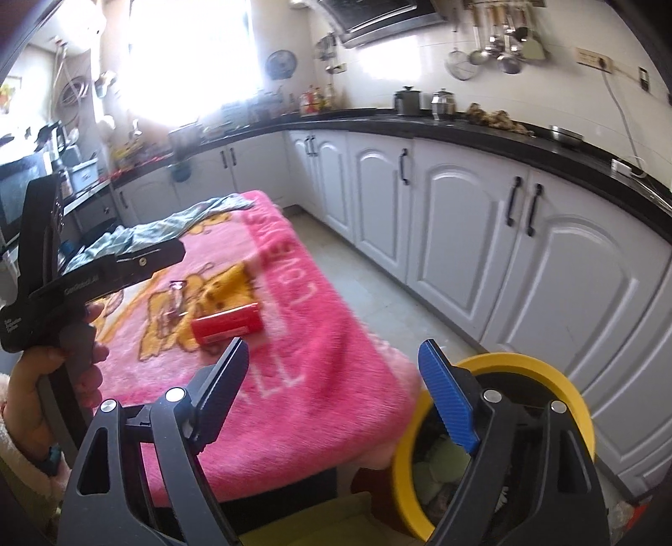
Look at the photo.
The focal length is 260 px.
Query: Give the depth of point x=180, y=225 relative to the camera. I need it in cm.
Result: 59.2
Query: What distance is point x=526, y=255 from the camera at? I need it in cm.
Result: 49.8
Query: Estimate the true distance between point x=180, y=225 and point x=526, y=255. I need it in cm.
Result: 88.9
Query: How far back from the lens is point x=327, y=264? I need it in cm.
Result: 139.7
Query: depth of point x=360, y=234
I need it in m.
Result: 1.230
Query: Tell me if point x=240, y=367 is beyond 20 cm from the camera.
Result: No
